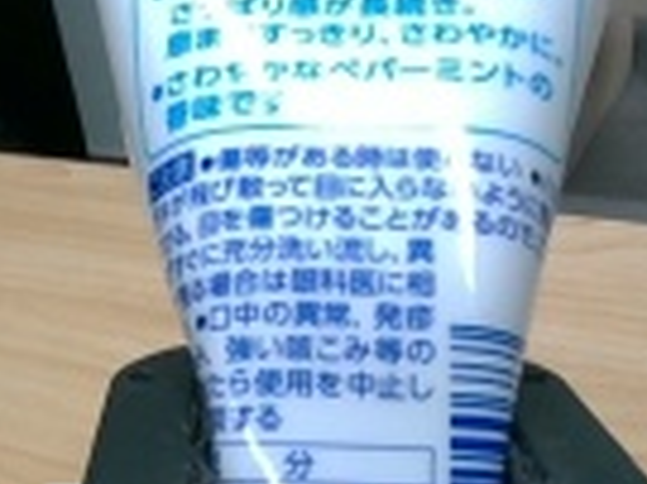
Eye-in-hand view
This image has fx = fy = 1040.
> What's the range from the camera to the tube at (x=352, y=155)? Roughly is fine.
about 9 cm
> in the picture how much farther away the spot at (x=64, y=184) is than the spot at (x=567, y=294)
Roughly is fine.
about 13 cm
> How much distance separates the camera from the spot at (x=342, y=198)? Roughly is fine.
about 9 cm
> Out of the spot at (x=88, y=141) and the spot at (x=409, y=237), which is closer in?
the spot at (x=409, y=237)
